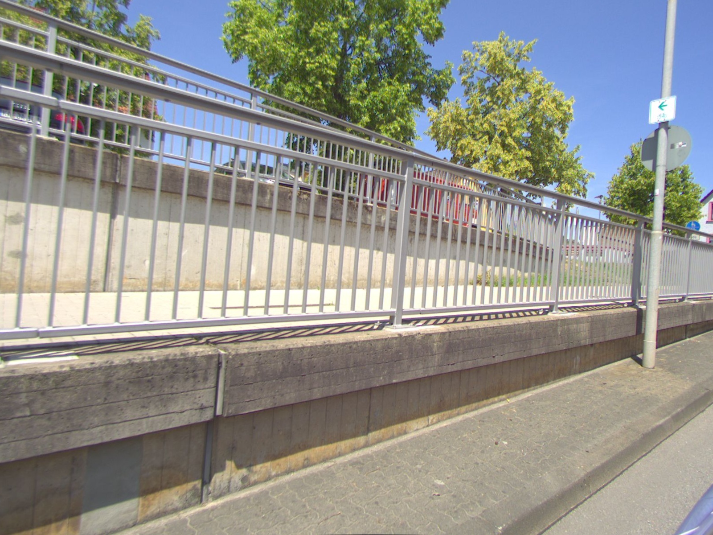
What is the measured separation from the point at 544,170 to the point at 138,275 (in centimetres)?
1630

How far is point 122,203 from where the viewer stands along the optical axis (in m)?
5.37

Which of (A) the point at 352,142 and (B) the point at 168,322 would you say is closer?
(A) the point at 352,142

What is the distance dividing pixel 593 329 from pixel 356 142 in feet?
12.3

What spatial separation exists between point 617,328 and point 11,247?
701 cm

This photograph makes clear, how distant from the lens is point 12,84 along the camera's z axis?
6.21 feet

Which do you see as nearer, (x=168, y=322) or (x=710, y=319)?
(x=168, y=322)

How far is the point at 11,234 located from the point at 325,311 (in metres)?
3.43

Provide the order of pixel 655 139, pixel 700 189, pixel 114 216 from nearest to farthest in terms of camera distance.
1. pixel 114 216
2. pixel 655 139
3. pixel 700 189

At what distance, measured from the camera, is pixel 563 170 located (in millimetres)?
17159

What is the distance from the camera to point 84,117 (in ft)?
6.74

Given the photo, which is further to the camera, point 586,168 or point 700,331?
point 586,168

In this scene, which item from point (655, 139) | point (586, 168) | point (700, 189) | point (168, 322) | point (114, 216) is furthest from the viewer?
point (700, 189)

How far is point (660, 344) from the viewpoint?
6.68 metres

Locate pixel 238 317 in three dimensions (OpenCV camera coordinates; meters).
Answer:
(-0.95, 0.39, 3.59)

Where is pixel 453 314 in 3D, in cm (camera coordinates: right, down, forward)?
(94, 44, 425)

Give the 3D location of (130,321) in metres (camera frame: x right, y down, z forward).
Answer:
(-1.60, 0.37, 3.21)

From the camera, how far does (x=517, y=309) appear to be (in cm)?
498

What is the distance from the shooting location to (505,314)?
442 centimetres

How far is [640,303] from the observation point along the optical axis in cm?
624

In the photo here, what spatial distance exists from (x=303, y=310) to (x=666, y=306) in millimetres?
5651

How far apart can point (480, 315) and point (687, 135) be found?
3893mm

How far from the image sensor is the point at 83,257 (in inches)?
204
